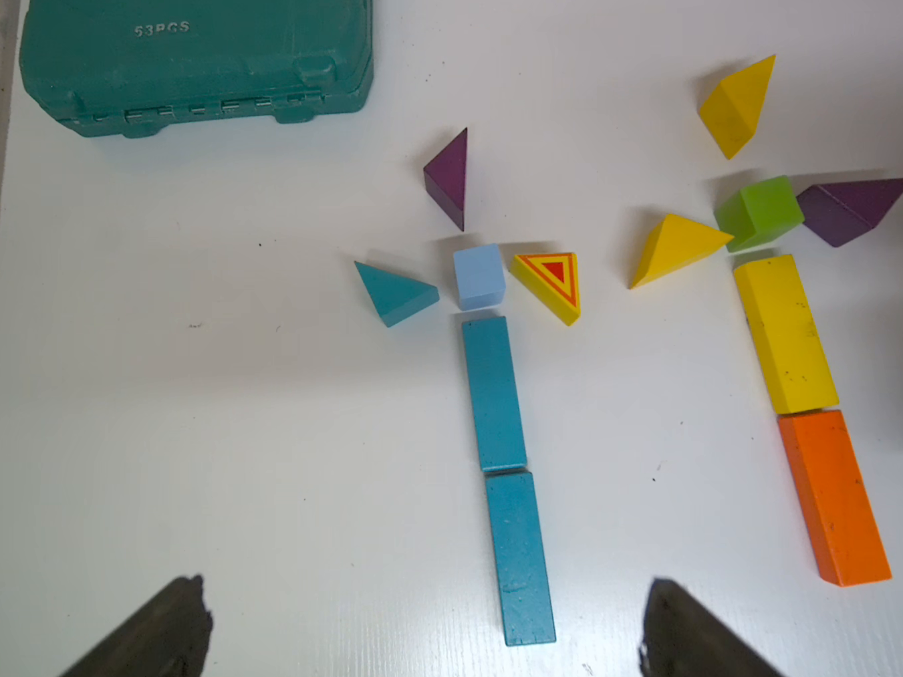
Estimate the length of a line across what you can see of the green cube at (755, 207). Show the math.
Actual size ≈ 3.5 cm
Opposite edges: (747, 186), (769, 242)
Size in the image = √((769 − 747)² + (242 − 186)²) = 60 px
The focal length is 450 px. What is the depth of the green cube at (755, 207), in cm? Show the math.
Depth = focal length × actual size ÷ size in the image = 450 × 3.5 ÷ 60 = 26.2 cm
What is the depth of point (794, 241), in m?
0.295
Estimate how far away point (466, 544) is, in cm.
28.2
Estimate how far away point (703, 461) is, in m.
0.277
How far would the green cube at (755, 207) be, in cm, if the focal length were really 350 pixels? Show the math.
Depth = focal length × actual size ÷ size in the image = 350 × 3.5 ÷ 60 = 20.4 cm
